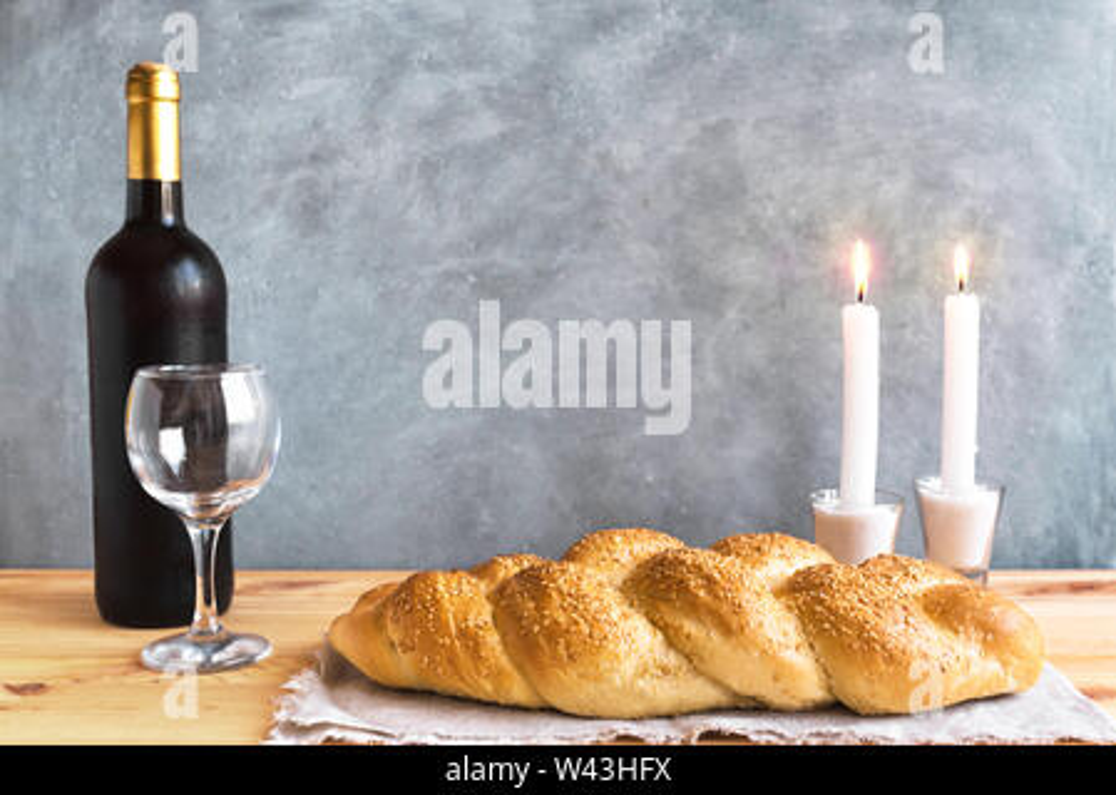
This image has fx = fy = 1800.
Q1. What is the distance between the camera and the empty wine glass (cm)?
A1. Depth: 87.4 centimeters.

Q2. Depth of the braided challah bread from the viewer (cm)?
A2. I'd say 83.1 centimeters.

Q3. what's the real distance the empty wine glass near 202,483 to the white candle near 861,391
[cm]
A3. My estimate is 37.2 centimeters.

